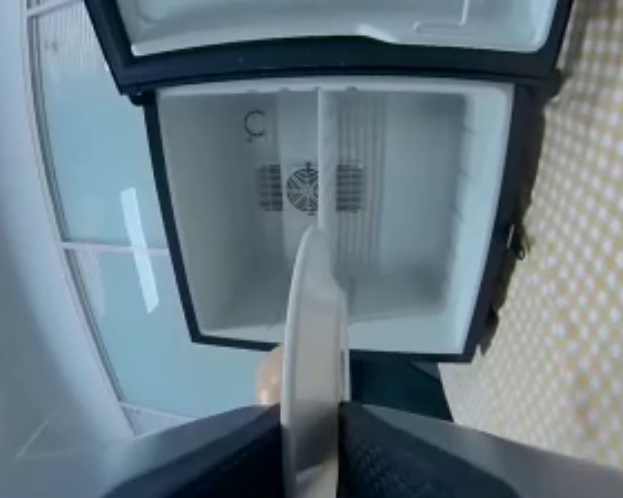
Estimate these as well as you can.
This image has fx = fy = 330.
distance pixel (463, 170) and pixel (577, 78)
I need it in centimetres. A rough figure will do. 22 centimetres
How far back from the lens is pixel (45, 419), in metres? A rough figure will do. 2.18 metres
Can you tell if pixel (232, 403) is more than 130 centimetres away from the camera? yes
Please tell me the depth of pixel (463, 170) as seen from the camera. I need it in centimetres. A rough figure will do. 47 centimetres
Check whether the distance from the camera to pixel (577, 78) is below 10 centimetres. no
